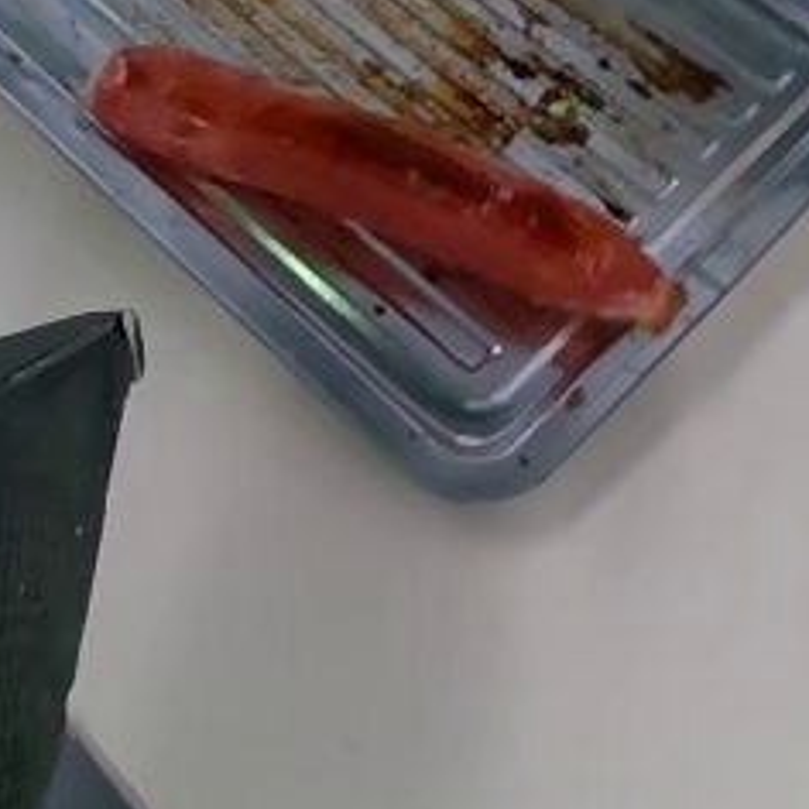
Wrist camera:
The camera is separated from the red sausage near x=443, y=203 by 0.259 metres.
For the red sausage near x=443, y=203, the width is 0.021 metres.
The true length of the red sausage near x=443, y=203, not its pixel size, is 0.125 metres.
